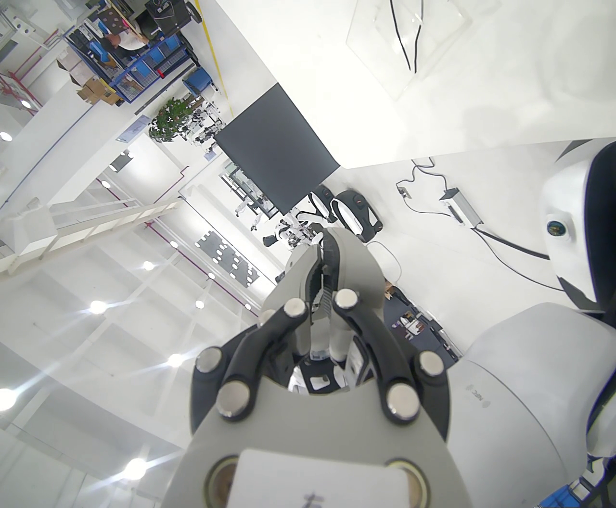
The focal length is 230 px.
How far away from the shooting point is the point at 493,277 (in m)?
1.82

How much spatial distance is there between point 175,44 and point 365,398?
5324 millimetres

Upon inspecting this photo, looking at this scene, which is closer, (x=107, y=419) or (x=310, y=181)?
(x=310, y=181)

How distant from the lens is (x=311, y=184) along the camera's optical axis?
191.8 cm

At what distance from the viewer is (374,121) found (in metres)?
0.40

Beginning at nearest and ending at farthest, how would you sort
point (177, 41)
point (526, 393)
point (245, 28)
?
point (526, 393)
point (245, 28)
point (177, 41)

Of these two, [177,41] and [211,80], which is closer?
[177,41]

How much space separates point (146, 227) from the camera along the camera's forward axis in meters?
5.79

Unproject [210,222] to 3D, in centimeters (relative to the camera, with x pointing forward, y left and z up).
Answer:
(617.6, 304.4, 66.6)

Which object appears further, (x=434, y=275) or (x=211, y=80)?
(x=211, y=80)

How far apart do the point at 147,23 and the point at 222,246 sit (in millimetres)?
4813

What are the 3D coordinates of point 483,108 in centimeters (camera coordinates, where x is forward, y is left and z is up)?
(23.8, -16.9, 14.5)

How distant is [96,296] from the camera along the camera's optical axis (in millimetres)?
3737

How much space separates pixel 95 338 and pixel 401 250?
495.5 cm

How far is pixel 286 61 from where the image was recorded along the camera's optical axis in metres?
0.49

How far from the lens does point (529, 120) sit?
0.686ft

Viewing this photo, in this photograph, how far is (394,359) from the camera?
2.77 inches

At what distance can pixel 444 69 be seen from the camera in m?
0.24

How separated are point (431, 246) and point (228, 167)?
5183 millimetres

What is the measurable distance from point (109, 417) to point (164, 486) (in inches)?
58.78

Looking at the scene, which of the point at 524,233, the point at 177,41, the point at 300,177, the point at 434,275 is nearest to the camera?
the point at 524,233

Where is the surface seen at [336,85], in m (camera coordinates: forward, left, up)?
(0.412, -0.027, 0.294)

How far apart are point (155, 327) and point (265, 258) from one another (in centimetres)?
316.2
